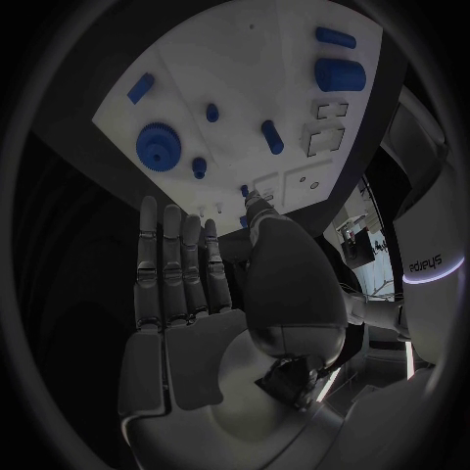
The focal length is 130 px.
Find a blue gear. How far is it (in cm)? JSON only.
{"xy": [157, 146], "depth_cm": 13.1}
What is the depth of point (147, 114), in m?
0.11
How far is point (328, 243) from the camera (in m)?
1.32
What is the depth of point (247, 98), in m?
0.11
